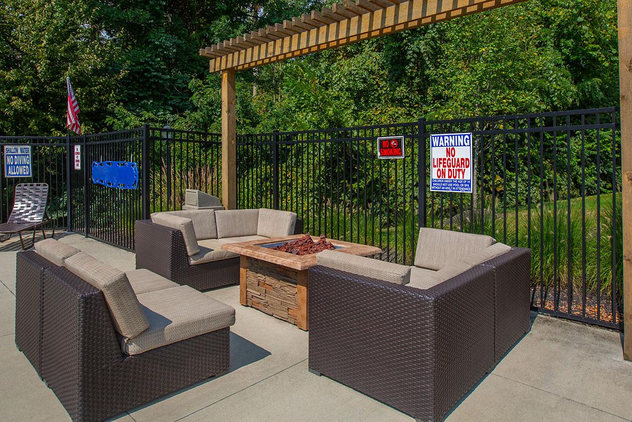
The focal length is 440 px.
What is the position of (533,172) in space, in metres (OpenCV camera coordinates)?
(5.11, -0.91, 10.27)

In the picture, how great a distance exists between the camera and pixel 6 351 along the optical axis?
3.17 m

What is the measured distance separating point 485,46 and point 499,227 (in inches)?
182

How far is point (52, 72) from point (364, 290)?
41.5 ft

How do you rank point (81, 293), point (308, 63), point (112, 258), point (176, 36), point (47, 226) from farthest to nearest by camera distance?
point (176, 36) → point (308, 63) → point (47, 226) → point (112, 258) → point (81, 293)

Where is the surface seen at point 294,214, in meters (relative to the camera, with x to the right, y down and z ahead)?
(-0.28, 0.04, 5.70)

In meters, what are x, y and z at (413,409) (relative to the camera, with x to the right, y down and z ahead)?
(0.51, 1.03, 2.28)

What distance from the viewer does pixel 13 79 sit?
11141 mm

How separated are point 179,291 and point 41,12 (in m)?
12.2

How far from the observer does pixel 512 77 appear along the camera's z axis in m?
8.43

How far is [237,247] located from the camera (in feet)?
13.8

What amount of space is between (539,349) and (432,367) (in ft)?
4.97

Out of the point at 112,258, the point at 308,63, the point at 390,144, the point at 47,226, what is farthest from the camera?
the point at 308,63

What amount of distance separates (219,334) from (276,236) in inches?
123

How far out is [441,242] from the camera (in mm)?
3951

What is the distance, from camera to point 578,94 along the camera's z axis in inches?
446

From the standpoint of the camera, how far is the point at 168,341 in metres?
2.44

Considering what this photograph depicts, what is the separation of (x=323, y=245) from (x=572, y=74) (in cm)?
1104

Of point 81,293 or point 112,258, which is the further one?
point 112,258

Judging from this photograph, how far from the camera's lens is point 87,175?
8070mm

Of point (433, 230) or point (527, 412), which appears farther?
point (433, 230)

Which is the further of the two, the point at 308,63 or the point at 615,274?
the point at 308,63

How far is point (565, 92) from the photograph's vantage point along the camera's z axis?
9.64m
